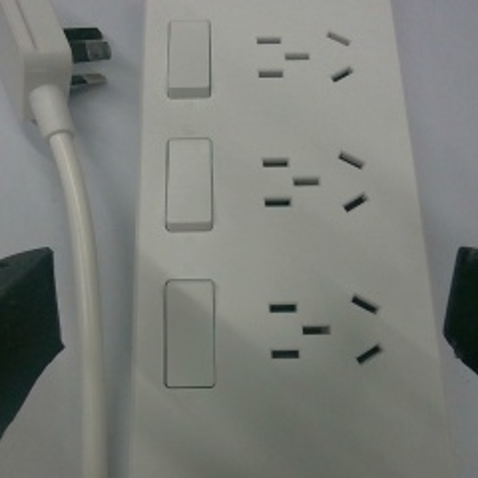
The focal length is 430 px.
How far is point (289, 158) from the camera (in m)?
0.134
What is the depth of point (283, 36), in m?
0.145
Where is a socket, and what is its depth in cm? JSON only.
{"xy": [309, 401], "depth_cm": 11.6}
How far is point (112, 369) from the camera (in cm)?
14.4
